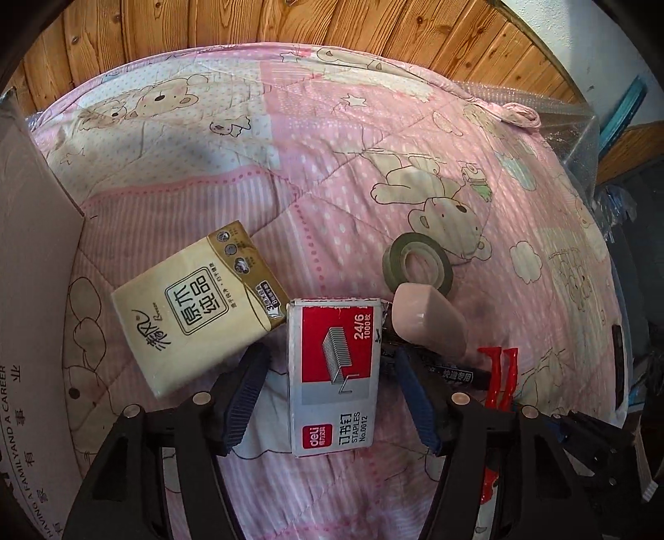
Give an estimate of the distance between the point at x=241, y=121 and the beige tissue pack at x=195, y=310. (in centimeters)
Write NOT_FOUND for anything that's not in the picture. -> 16.3 centimetres
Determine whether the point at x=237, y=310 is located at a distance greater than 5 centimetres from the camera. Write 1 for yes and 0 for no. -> 1
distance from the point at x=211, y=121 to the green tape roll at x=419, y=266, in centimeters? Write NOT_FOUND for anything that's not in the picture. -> 19.7 centimetres
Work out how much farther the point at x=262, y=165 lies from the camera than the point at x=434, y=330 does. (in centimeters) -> 5.5 centimetres
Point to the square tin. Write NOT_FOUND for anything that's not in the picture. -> NOT_FOUND
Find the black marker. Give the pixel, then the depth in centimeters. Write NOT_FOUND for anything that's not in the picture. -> x=455, y=371, 12.5 centimetres
